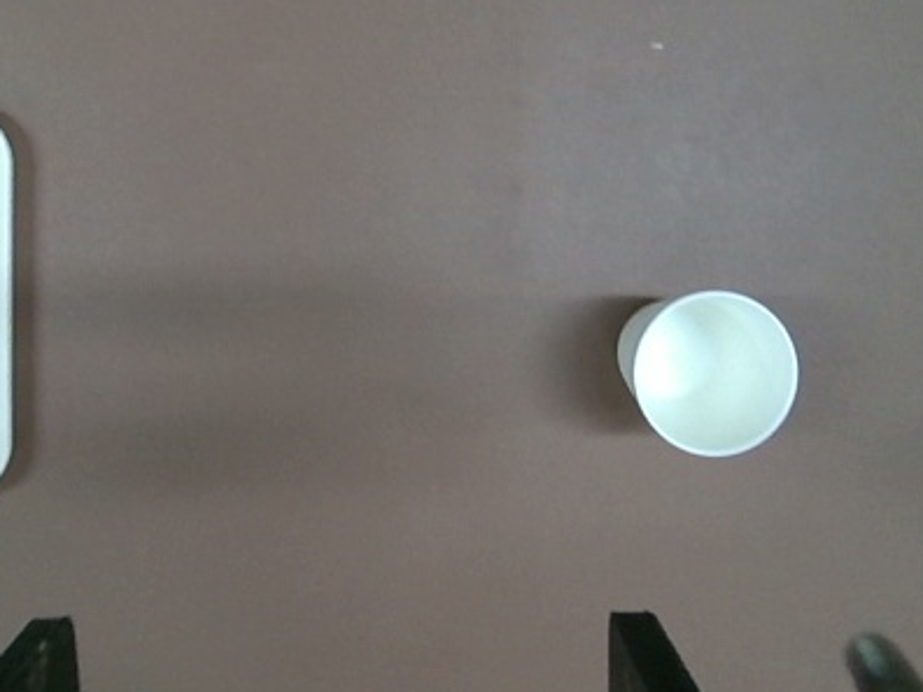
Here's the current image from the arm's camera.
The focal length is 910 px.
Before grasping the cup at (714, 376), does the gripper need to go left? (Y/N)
N
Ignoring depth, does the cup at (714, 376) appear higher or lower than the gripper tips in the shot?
higher
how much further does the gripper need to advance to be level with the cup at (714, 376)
0.320 m
